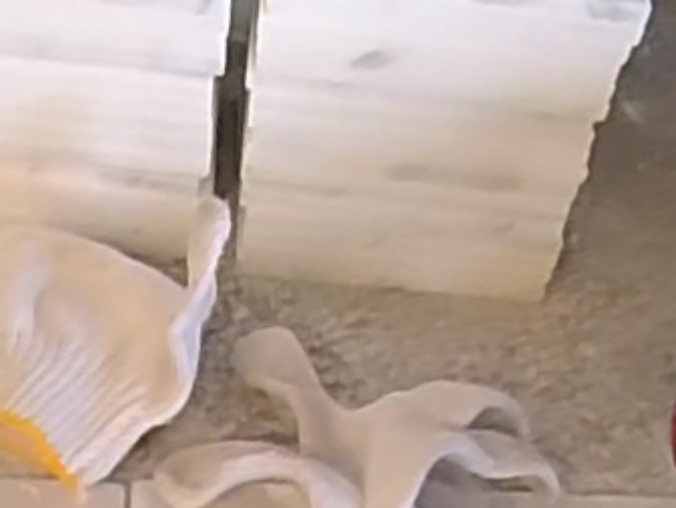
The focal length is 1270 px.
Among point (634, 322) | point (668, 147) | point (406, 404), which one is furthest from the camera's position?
point (668, 147)

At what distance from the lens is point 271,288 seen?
2.001 ft

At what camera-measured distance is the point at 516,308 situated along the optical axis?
630mm

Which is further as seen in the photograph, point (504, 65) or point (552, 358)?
point (552, 358)

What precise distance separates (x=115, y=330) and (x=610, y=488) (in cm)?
22.5

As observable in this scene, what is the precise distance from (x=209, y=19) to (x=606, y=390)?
0.826ft

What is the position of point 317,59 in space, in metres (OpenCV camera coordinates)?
(-0.009, -0.083, 0.538)

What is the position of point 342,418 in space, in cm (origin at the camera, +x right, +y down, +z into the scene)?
(0.2, 6.8, 52.9)

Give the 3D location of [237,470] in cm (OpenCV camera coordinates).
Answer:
(-3.8, 8.1, 47.6)

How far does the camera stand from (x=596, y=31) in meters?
0.530

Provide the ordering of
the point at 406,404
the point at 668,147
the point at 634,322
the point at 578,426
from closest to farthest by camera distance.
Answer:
the point at 406,404
the point at 578,426
the point at 634,322
the point at 668,147

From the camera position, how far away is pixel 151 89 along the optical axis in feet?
1.781

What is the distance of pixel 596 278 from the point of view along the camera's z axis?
0.660 m

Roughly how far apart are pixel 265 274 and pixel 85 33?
15.7 cm

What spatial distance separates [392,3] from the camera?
0.524m

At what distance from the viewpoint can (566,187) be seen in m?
0.587

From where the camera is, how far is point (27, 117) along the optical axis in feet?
1.832

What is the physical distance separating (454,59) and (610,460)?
18.9cm

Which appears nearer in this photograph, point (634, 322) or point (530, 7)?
point (530, 7)

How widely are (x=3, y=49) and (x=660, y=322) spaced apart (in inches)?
13.56

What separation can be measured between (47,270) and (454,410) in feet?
0.591

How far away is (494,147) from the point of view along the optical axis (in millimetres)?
567

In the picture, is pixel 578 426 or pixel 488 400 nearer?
pixel 488 400
